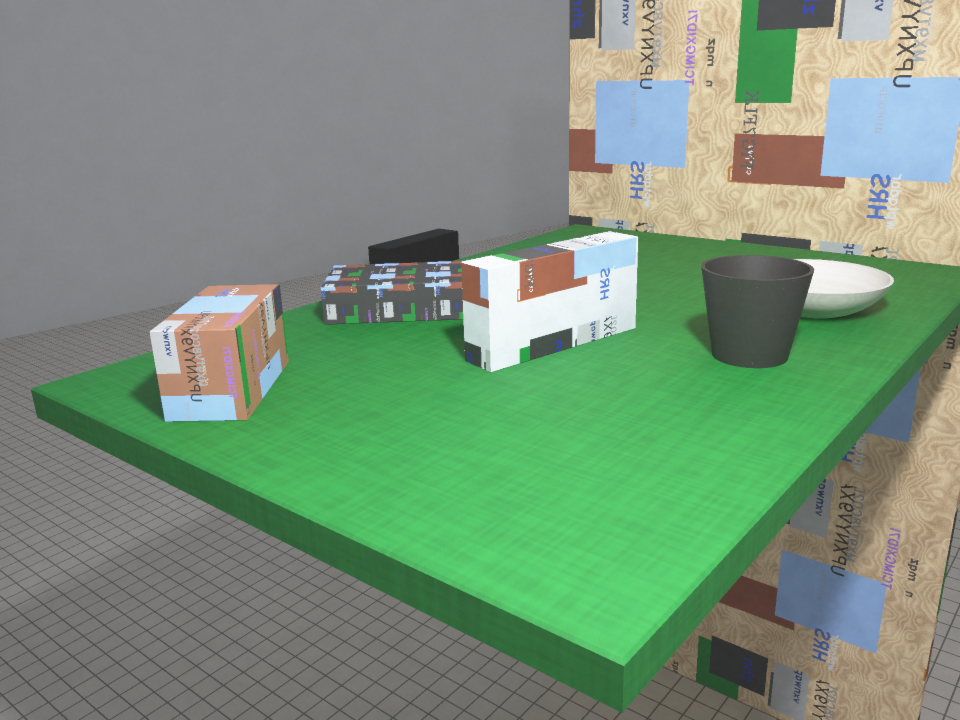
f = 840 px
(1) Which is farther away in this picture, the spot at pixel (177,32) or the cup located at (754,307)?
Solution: the spot at pixel (177,32)
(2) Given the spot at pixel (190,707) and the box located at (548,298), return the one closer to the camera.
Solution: the box located at (548,298)
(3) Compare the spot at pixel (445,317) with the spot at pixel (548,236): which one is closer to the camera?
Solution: the spot at pixel (445,317)
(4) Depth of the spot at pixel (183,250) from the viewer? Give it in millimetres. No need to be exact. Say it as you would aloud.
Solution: three thousand eight hundred fifteen millimetres
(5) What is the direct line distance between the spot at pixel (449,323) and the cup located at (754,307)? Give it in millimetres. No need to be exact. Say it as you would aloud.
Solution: three hundred six millimetres
